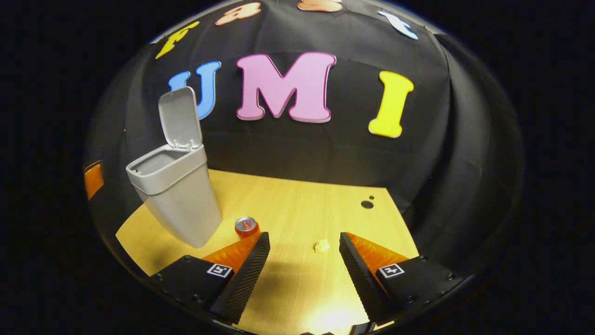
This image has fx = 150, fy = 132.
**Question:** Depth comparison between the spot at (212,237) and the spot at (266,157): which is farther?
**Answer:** The spot at (266,157).

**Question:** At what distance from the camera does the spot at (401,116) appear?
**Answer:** It's roughly 45.7 cm from the lens.

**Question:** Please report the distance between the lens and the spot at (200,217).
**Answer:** 32.0 cm from the camera.

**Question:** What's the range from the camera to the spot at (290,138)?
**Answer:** It's 56.8 cm away.

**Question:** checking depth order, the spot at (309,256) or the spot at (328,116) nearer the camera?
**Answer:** The spot at (309,256) is closer.

